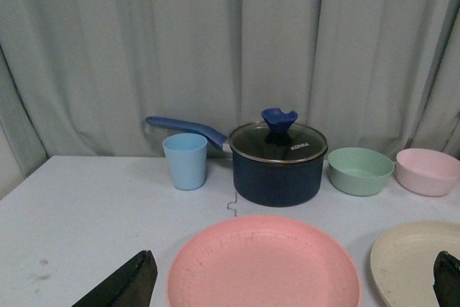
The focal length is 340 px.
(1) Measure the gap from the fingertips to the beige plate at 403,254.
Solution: The beige plate at 403,254 is 41.9 cm away.
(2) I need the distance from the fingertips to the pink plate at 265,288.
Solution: I'd put it at 33.7 cm.
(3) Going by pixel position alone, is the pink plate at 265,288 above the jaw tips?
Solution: No.
